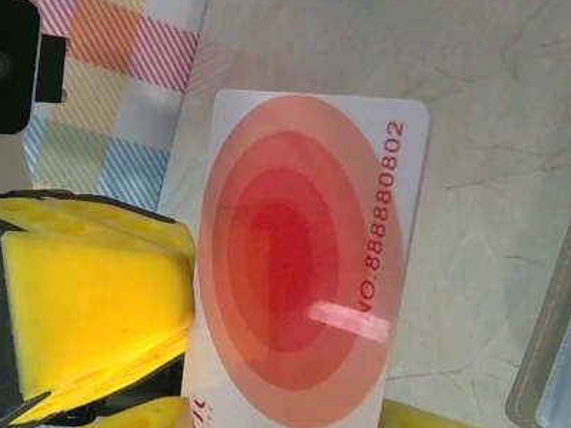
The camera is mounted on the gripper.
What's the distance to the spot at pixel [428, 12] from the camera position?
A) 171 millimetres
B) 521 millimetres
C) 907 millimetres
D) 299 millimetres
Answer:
D) 299 millimetres
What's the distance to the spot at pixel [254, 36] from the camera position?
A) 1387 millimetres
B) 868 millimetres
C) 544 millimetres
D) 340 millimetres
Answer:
C) 544 millimetres
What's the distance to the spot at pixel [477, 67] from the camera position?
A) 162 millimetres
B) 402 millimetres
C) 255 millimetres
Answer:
C) 255 millimetres
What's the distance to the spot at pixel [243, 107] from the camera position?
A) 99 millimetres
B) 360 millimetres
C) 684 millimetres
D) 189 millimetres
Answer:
A) 99 millimetres
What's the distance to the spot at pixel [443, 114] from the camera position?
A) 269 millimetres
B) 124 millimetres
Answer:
A) 269 millimetres
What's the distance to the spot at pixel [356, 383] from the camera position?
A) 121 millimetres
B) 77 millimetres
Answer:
B) 77 millimetres
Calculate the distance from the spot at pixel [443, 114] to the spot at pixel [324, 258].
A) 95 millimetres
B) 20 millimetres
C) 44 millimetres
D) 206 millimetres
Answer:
D) 206 millimetres
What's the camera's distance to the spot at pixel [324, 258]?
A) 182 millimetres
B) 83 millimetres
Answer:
B) 83 millimetres
